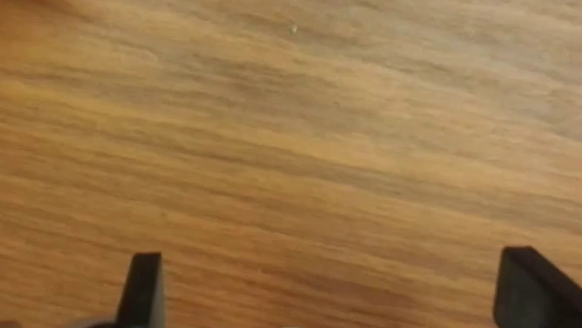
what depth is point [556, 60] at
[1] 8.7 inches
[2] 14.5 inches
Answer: 1
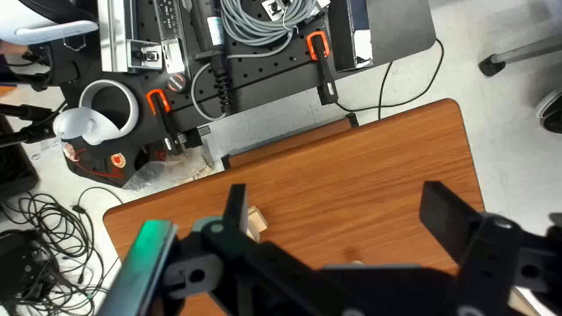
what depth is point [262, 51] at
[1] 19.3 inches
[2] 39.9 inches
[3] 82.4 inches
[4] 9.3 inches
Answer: 1
